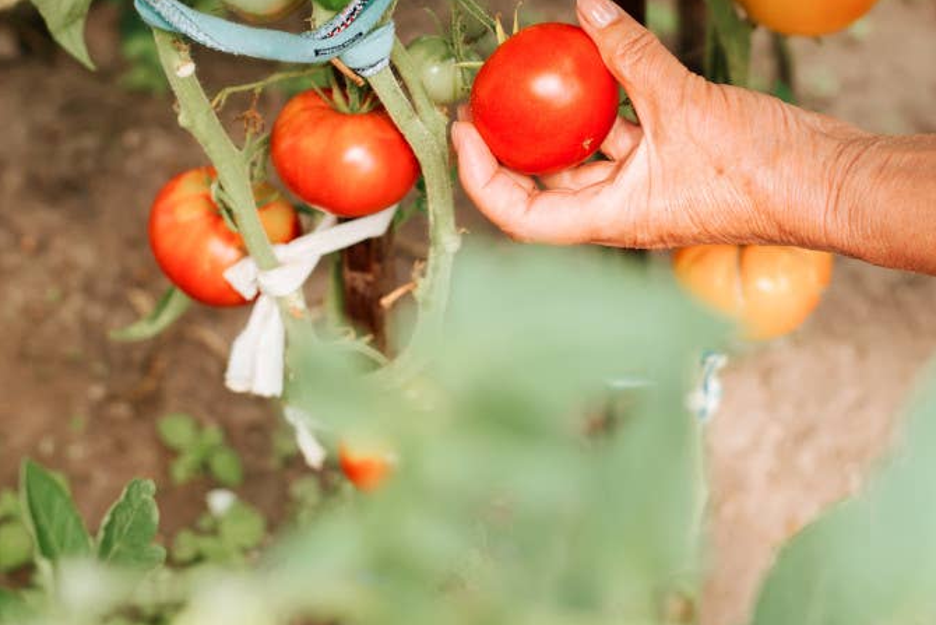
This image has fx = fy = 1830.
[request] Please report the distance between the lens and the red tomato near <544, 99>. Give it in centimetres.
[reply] About 80.6 centimetres.
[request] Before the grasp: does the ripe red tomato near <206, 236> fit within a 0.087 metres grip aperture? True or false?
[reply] True.
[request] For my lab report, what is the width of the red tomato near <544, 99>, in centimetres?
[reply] About 7.0 centimetres.
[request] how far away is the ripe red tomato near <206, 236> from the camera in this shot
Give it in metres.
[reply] About 0.893 metres.
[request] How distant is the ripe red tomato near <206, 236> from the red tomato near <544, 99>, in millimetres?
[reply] About 195 millimetres.
